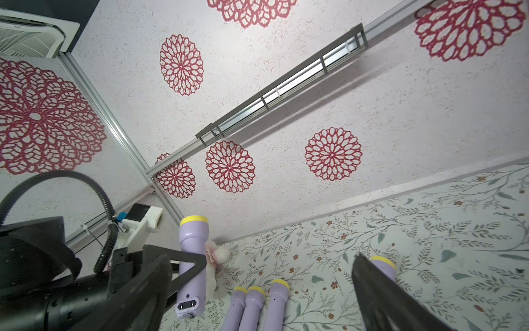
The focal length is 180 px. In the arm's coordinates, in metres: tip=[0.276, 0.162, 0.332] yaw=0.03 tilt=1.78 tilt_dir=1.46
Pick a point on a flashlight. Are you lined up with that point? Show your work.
Flashlight: pixel (193, 285)
Where the gripper would land if it went straight down: below the image
Offset right in the image ≈ -0.138 m
Offset up in the image ≈ 0.112 m
Image right, in the arm's axes = (cos(yaw), sin(yaw)) = (cos(0.03), sin(0.03)) = (1.000, 0.030)
Image up, in the arm's axes = (-sin(yaw), cos(yaw)) = (-0.030, 1.000)
Move = offset right * image right + offset up * image up = -0.138 * (1.000, 0.030) + 0.112 * (-0.030, 1.000) = (-0.141, 0.108) m
Goal = tip + move = (0.276, 0.162) + (-0.141, 0.108) = (0.135, 0.270) m
Length of the move = sqrt((-0.141)^2 + 0.108^2) = 0.178 m
Lined up (within 0.02 m)? 0.178 >= 0.02, so no
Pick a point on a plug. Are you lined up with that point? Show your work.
Plug: pixel (187, 305)
Where the gripper would land if it went straight down: below the image
Offset right in the image ≈ -0.144 m
Offset up in the image ≈ 0.095 m
Image right, in the arm's axes = (cos(yaw), sin(yaw)) = (cos(0.03), sin(0.03)) = (1.000, 0.030)
Image up, in the arm's axes = (-sin(yaw), cos(yaw)) = (-0.030, 1.000)
Move = offset right * image right + offset up * image up = -0.144 * (1.000, 0.030) + 0.095 * (-0.030, 1.000) = (-0.147, 0.091) m
Goal = tip + move = (0.276, 0.162) + (-0.147, 0.091) = (0.129, 0.253) m
Length of the move = sqrt((-0.147)^2 + 0.091^2) = 0.173 m
Lined up (within 0.02 m)? 0.173 >= 0.02, so no
